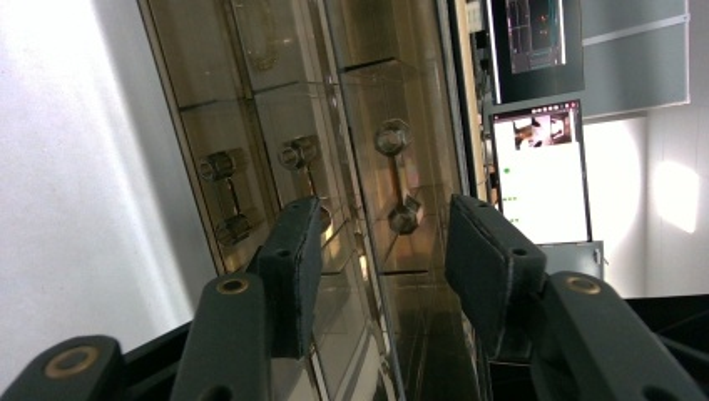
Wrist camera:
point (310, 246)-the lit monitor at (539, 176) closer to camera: point (310, 246)
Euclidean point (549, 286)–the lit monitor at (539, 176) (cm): 167.1
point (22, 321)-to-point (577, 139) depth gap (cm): 140.1
